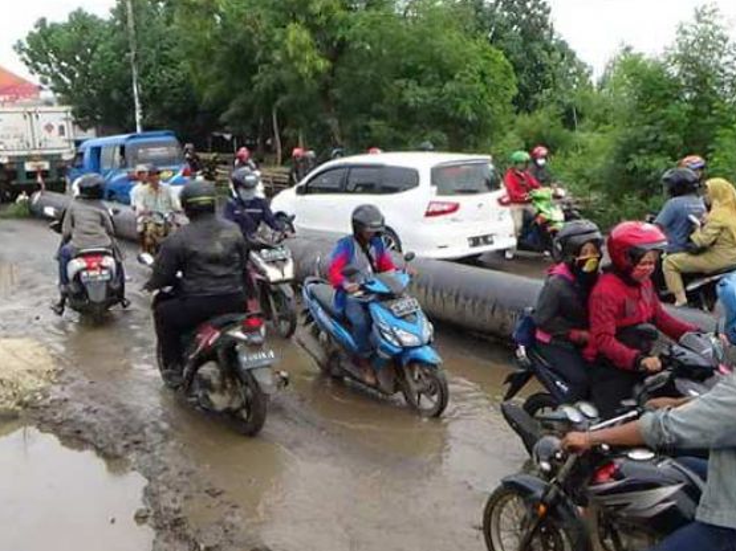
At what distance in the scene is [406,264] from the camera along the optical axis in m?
8.32

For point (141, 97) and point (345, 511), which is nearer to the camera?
point (345, 511)

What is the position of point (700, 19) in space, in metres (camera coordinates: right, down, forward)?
(5.37, -4.14, 13.83)

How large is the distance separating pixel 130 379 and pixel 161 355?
1.00 metres

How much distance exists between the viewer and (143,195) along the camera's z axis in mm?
11425

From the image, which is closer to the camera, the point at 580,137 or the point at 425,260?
the point at 425,260

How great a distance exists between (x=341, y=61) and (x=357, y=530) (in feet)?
58.8

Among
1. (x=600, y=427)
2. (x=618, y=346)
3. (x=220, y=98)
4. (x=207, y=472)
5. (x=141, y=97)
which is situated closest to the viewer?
(x=600, y=427)

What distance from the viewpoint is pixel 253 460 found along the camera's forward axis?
5.59 meters

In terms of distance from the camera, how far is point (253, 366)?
575 centimetres

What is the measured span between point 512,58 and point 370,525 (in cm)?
2674

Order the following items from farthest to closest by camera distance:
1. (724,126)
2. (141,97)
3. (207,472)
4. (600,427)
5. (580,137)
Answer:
(141,97) > (580,137) > (724,126) > (207,472) > (600,427)

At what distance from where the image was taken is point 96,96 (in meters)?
31.4

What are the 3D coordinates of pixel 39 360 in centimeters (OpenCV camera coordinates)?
(-302, 79, 779)

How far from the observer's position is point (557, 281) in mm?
4760

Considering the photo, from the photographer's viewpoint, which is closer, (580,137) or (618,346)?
(618,346)

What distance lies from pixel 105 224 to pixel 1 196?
52.5 ft

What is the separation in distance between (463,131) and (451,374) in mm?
13629

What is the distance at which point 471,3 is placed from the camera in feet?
89.0

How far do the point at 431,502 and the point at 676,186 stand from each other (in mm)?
4172

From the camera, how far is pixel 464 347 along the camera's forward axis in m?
8.30

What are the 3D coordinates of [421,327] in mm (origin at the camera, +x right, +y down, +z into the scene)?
(383, 379, 6165)

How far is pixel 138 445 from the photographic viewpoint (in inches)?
231
